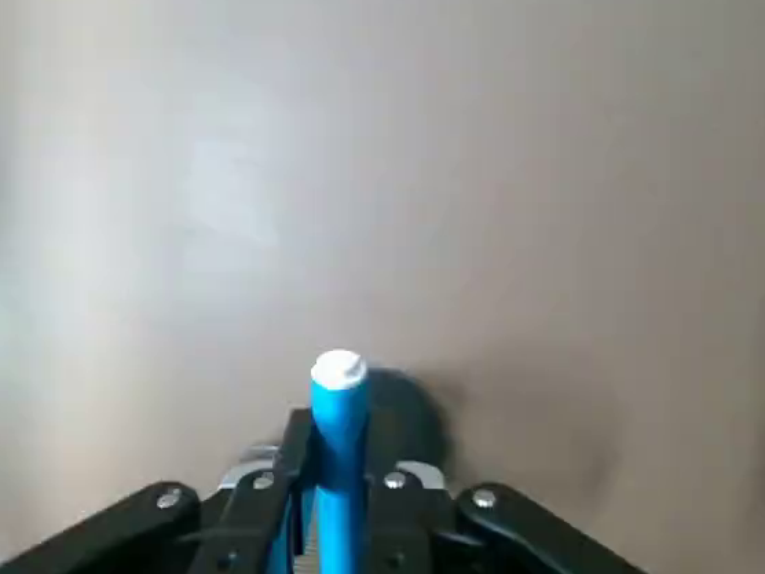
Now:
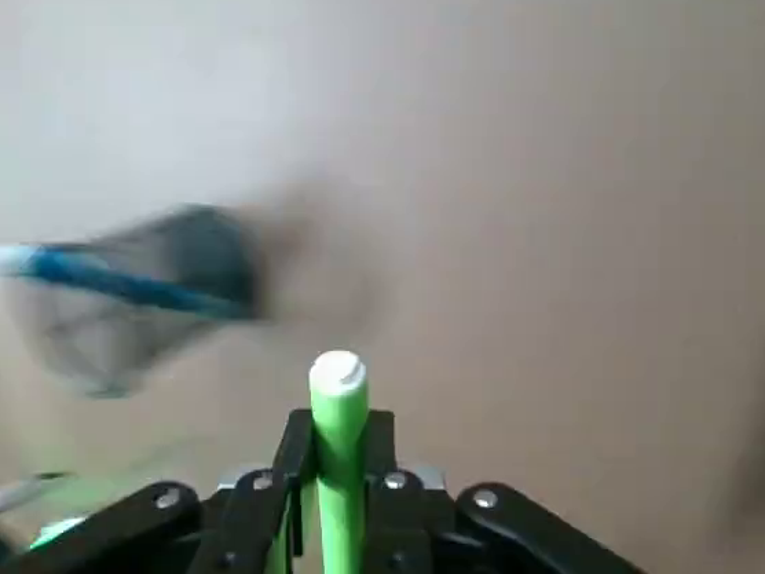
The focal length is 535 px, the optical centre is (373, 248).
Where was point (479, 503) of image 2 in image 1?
on the gripper
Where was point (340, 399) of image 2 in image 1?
moved
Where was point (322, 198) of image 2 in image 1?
[565, 368]
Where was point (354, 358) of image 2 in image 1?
moved
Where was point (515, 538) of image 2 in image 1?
on the gripper
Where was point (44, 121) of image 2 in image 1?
[200, 293]
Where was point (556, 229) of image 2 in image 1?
out of view
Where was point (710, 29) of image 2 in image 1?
out of view
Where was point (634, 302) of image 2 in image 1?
out of view
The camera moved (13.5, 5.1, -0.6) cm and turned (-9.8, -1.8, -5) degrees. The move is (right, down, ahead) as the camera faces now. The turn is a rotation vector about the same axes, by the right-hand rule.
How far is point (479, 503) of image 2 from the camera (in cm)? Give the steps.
In image 1: it moves with the camera, so can't triangulate
Depth ≈ 10.1 cm
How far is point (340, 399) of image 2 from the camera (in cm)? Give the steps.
In image 1: it moved, so can't triangulate
Depth ≈ 13.0 cm
